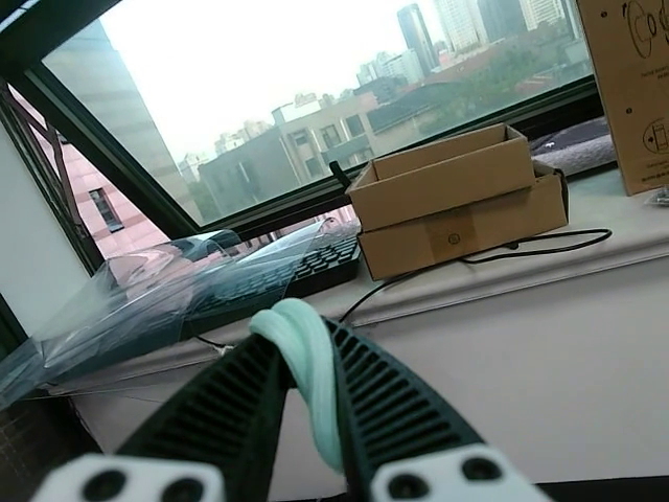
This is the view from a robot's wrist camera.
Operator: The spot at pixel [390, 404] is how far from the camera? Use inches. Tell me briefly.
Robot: 3.7 inches, roughly.
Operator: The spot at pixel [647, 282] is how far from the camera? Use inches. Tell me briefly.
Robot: 14.6 inches, roughly.
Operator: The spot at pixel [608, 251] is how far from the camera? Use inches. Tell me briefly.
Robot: 14.1 inches, roughly.
